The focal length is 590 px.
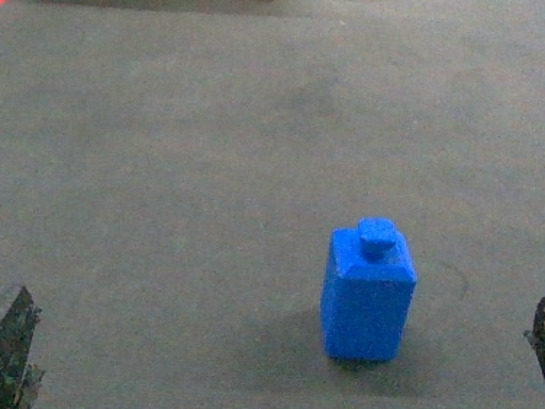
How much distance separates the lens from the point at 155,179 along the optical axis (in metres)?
0.55

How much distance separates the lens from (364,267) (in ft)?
1.12

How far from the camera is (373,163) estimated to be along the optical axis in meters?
0.60

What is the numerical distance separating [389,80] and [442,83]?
75mm

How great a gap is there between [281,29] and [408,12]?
298mm

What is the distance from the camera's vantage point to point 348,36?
0.96 meters

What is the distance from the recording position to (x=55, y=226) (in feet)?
1.56

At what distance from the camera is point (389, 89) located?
77.7cm

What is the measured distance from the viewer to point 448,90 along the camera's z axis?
0.79m

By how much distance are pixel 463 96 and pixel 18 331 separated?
75.8cm

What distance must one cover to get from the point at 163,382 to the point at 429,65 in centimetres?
67.0

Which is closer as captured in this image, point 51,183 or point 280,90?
point 51,183

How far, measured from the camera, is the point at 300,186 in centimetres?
55.1

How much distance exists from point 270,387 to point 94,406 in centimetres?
10.3

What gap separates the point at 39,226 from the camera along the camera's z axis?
47.4 centimetres

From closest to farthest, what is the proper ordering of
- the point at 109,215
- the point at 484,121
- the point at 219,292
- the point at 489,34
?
the point at 219,292 < the point at 109,215 < the point at 484,121 < the point at 489,34

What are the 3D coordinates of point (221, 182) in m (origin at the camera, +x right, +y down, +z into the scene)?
(-0.049, -0.021, 0.550)

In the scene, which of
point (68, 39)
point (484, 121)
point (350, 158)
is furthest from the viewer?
point (68, 39)

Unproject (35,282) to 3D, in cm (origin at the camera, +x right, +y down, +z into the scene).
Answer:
(-17.2, 5.7, 41.8)

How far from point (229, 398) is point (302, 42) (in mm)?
683

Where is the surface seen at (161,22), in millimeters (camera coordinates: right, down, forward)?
(-187, -307, 967)

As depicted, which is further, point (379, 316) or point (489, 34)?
point (489, 34)

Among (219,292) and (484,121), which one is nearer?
(219,292)
